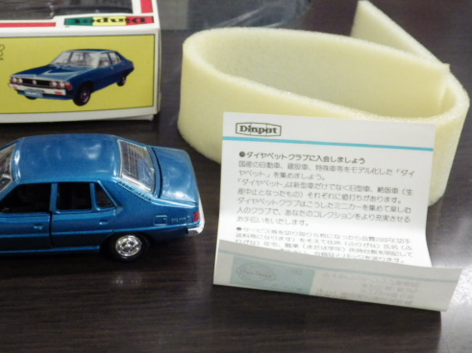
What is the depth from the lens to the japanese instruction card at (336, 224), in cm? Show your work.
Opposite edges: (214, 269), (461, 269)
Real size across the view ~ 8.5 cm
Apparent size = 461 - 214 = 247 px
Focal length ~ 890 px
Depth = focal length * real size / apparent size = 890 * 8.5 / 247 = 30.6 cm
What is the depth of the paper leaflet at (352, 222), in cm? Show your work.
Opposite edges: (213, 274), (460, 272)
Real size across the view ~ 8.5 cm
Apparent size = sqrt((460 - 213)**2 + (274 - 272)**2) = 247 px
Depth = focal length * real size / apparent size = 890 * 8.5 / 247 = 30.6 cm
